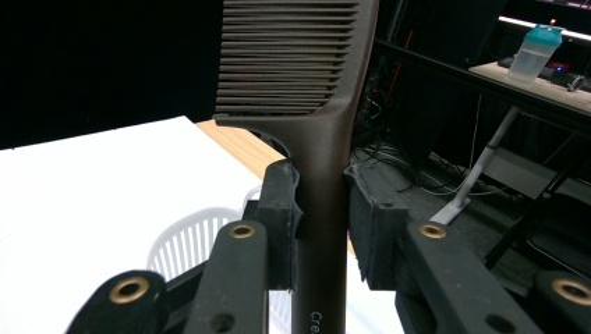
Operator: A tool is carried from the bottle located at column 534, row 52 straight over to the dark brown comb. Does it head right or left in the picture?
Robot: Left
Operator: If depth is the z coordinate along the optical axis, pointing away from the lens, is the depth of the dark brown comb lower than that of the bottle located at column 534, row 52?
Robot: Yes
Operator: In a copy of this image mirrored top-to-bottom, is the bottle located at column 534, row 52 to the right or left of the dark brown comb?
Robot: Right
Operator: If a fog effect that thickens with distance were added to this image, which of the bottle located at column 534, row 52 or the dark brown comb would stay more clearly visible?
Robot: The dark brown comb
